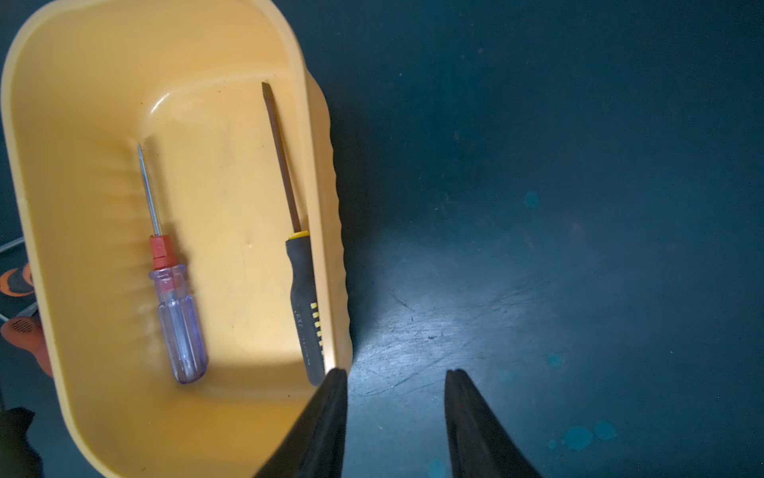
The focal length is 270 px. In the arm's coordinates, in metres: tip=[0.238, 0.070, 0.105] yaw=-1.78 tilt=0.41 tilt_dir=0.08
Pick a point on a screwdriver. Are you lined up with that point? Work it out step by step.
Screwdriver: pixel (179, 321)
Spot straight below the gripper: (408, 300)
Gap right in the image ≈ -0.168 m
Gap up in the image ≈ -0.016 m
Image right, in the arm's axes = (cos(yaw), sin(yaw)) = (cos(-1.78), sin(-1.78)) = (-0.208, -0.978)
Image up, in the arm's axes = (-sin(yaw), cos(yaw)) = (0.978, -0.208)
Move = gap right * image right + gap up * image up = -0.168 * (-0.208, -0.978) + (-0.016) * (0.978, -0.208) = (0.019, 0.168) m
New position = tip + move = (0.238, 0.070) + (0.019, 0.168) = (0.257, 0.238) m
Distance to move = sqrt(0.019^2 + 0.168^2) = 0.169 m
Lined up (within 0.02 m)? 0.169 >= 0.02, so no
